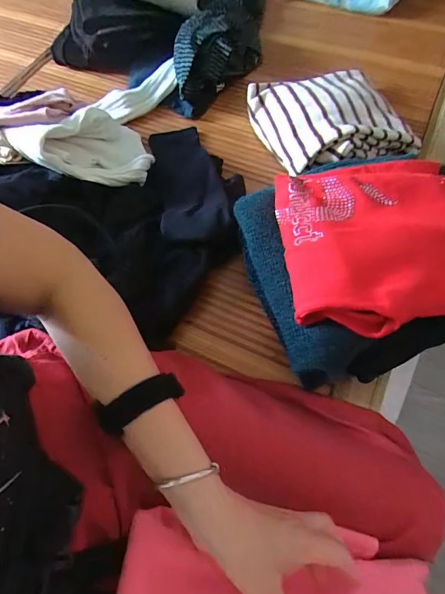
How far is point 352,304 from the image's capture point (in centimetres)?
38.6

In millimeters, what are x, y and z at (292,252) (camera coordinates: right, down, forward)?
(81, -52, 441)

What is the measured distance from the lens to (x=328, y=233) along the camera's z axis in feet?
1.415

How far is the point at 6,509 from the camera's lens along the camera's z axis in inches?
8.69

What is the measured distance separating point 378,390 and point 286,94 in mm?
516

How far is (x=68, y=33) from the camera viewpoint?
2.640ft

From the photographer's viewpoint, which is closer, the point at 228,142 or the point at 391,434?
the point at 391,434

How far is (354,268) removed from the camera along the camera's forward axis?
404mm

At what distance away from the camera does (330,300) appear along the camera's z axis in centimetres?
38.8

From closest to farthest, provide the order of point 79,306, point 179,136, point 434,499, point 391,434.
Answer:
point 79,306 → point 434,499 → point 391,434 → point 179,136

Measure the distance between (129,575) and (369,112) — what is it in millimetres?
689

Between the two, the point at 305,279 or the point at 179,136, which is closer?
the point at 305,279

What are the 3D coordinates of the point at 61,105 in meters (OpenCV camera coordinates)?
(-0.265, -0.315, 0.625)

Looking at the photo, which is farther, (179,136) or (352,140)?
(179,136)

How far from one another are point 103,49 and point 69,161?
0.360m

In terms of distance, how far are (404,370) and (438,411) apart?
0.587 m

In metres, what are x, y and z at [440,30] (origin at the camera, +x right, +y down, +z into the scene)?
(0.476, -0.581, 0.827)

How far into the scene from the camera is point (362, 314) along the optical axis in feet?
1.284

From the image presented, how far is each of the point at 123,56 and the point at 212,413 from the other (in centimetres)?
74.7

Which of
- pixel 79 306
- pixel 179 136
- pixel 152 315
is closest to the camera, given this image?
pixel 79 306

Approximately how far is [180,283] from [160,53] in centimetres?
51.7

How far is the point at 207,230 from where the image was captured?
561 millimetres

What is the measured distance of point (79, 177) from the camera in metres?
0.578
